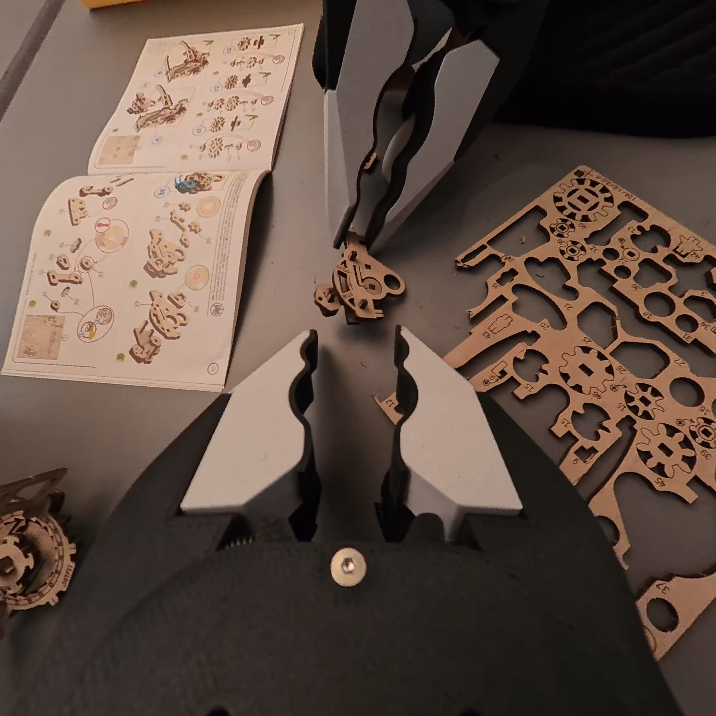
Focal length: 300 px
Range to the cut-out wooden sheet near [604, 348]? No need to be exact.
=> Looks like 14cm.
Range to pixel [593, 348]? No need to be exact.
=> Looks like 14cm.
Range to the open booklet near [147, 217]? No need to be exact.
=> Looks like 18cm.
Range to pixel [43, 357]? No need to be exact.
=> Looks like 18cm.
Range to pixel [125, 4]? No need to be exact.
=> Looks like 29cm.
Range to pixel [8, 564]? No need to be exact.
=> Looks like 12cm.
